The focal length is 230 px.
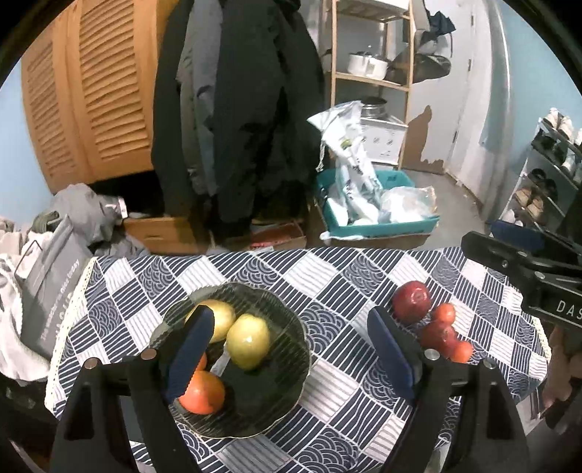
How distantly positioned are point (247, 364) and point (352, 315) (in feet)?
0.589

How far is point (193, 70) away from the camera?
1.251ft

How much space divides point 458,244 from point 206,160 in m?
1.301

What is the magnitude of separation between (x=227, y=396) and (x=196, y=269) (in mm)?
241

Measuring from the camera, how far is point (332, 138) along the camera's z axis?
1.629 feet

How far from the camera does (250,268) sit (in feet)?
1.372

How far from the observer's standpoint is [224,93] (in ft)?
1.360

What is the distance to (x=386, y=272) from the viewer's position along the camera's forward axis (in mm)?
417

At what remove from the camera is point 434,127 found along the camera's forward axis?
54.31 inches

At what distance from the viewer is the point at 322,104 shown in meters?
0.573

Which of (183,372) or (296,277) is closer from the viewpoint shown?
(183,372)

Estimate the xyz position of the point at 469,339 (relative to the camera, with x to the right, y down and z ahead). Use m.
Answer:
(0.358, 0.199, 0.309)

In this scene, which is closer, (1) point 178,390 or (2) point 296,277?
(1) point 178,390

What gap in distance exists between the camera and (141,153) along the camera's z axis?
0.570 metres

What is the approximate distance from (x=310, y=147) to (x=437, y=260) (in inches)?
16.76

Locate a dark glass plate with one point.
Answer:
[291, 366]

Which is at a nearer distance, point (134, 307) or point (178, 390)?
point (178, 390)

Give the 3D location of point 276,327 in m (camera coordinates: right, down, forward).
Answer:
(-0.023, 0.146, 0.343)
